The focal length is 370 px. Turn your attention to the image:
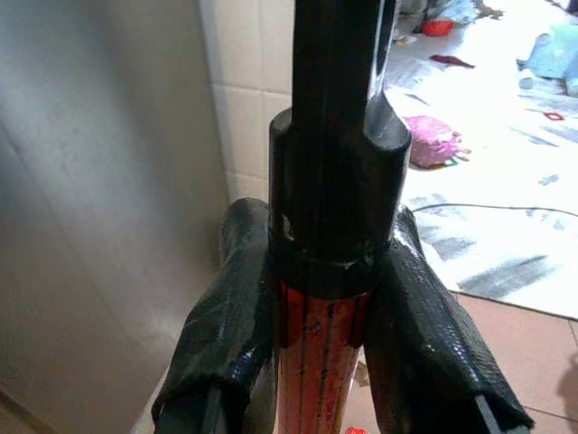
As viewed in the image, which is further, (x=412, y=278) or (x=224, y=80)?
(x=224, y=80)

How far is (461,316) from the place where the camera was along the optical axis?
2.40 inches

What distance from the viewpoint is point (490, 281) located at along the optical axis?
3.400ft

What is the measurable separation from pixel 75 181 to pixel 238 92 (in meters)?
0.465

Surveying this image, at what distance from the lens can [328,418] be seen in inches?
4.10

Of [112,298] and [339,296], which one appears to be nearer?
[339,296]

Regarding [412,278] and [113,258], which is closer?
[412,278]

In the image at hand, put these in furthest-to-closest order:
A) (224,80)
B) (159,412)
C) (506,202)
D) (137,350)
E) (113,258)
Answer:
(506,202), (224,80), (137,350), (113,258), (159,412)

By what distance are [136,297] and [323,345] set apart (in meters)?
0.598

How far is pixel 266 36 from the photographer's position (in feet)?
2.353

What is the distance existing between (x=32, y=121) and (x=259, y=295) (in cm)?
42.2

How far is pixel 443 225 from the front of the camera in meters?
1.211

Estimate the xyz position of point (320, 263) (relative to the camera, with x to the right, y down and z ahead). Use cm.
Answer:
(0.5, 0.8, 6.6)

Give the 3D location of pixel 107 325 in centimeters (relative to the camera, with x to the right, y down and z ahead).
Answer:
(-27.5, 16.2, 54.7)

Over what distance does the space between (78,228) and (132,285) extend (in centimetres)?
16.2

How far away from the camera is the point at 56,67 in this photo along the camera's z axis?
395mm

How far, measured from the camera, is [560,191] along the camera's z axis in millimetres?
1345

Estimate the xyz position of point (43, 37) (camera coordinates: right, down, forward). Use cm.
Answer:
(-25.4, -18.3, 37.7)

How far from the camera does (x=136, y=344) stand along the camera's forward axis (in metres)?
0.632

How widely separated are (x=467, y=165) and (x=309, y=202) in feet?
5.207

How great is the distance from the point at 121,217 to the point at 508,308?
954 millimetres

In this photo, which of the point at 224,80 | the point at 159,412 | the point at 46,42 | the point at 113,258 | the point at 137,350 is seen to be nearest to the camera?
the point at 159,412

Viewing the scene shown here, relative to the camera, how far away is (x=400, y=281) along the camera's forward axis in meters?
0.067
